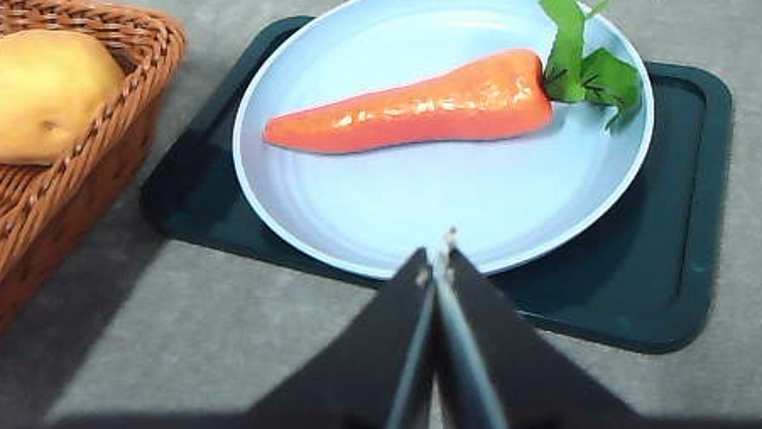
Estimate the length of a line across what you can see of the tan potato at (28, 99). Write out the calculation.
Physical span ≈ 6.5 cm
Endpoints: (25, 165), (33, 30)
Span in the image = √((33 - 25)² + (165 - 30)²) = 135 px
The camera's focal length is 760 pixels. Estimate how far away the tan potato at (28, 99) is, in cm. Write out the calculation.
Depth = focal length × physical span / span in the image = 760 × 6.5 / 135 = 36.6 cm
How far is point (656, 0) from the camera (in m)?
0.457
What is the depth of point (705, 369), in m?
0.295
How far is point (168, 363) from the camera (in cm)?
32.0
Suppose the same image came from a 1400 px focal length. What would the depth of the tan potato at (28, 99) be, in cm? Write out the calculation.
Depth = focal length × physical span / span in the image = 1400 × 6.5 / 135 = 67.4 cm
